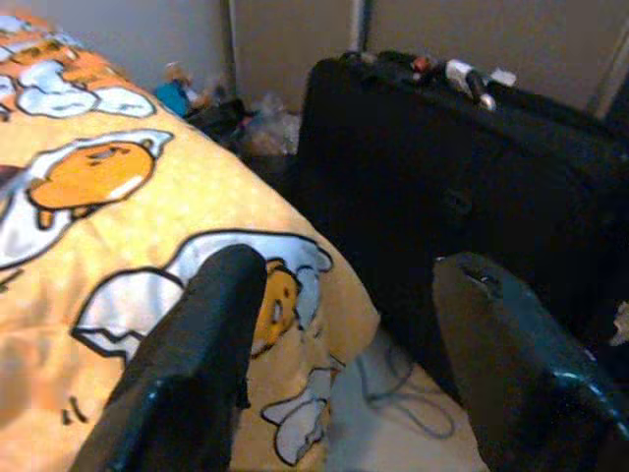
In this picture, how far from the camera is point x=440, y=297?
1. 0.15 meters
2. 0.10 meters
2

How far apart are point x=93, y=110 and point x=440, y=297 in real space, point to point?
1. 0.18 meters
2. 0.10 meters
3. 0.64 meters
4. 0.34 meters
3

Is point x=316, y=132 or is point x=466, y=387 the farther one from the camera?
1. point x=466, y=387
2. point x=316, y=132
2

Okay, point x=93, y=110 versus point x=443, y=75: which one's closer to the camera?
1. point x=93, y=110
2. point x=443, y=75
1

